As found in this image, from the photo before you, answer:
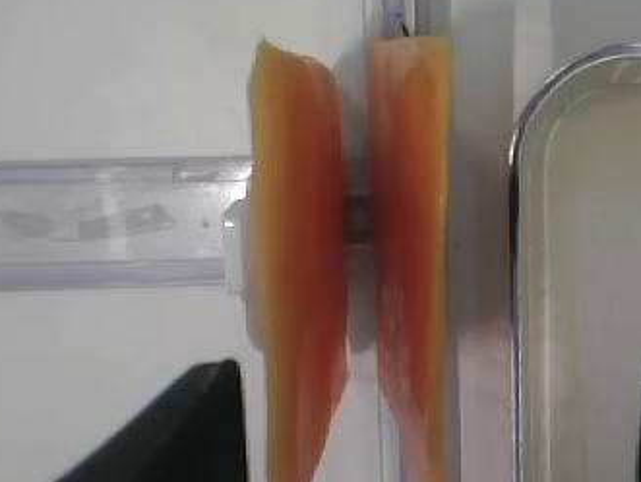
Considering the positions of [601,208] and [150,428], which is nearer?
[150,428]

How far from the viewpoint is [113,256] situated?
267 mm

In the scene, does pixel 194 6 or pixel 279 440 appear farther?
pixel 194 6

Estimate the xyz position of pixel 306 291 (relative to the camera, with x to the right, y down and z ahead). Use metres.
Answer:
(-0.002, 0.009, 0.182)

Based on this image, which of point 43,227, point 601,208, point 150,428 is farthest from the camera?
point 43,227

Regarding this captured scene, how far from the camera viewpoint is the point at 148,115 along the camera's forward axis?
0.257 m

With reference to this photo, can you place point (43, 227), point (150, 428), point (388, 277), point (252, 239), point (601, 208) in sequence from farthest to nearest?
point (43, 227) → point (601, 208) → point (388, 277) → point (252, 239) → point (150, 428)

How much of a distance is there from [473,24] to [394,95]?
0.059 metres

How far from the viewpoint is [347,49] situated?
0.246 metres

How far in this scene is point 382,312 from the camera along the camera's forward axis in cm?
24.6

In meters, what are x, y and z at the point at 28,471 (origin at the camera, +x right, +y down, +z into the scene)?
(-0.080, 0.064, 0.284)

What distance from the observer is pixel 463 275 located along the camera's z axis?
25.5 centimetres

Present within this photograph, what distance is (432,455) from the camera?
0.176 metres

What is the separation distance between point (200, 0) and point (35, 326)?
100mm

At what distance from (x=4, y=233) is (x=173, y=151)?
0.051 m

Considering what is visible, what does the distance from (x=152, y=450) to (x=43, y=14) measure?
0.186 metres

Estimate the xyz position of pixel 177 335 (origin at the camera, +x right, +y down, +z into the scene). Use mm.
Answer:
(-39, 26, 270)

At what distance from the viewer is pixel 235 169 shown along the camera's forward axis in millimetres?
257

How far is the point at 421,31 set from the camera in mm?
241

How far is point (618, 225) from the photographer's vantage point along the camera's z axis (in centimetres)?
24.8

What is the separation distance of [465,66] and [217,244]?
0.270 feet

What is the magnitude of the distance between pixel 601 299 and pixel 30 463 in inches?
6.51

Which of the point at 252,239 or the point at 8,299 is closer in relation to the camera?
the point at 252,239
